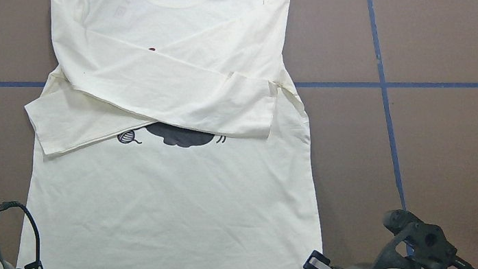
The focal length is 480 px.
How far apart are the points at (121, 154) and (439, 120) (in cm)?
58.4
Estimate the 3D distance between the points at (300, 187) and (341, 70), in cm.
25.9
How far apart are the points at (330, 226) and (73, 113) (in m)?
0.490
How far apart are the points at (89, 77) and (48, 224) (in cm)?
27.6
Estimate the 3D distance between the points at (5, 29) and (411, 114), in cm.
78.8
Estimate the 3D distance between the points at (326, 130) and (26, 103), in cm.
54.9
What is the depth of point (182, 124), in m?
0.858
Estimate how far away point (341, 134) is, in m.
0.866
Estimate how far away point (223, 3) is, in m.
0.965
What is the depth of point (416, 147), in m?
0.858
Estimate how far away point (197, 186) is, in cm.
81.7
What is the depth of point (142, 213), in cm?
81.3
